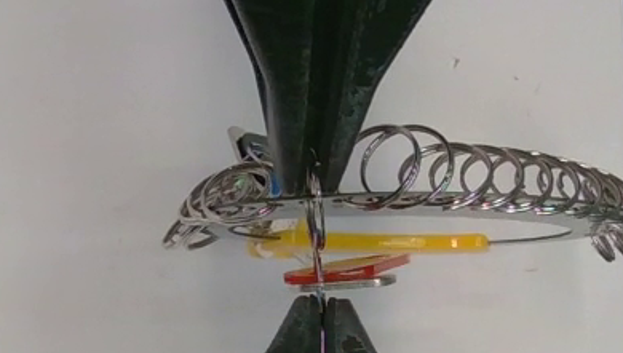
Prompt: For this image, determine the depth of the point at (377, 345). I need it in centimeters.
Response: 31.1 cm.

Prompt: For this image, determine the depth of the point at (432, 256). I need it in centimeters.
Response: 30.3 cm.

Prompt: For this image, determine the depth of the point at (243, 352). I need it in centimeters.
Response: 34.1 cm.

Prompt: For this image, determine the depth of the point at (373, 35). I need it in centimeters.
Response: 11.7 cm.

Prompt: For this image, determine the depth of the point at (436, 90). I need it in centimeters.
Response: 30.6 cm.

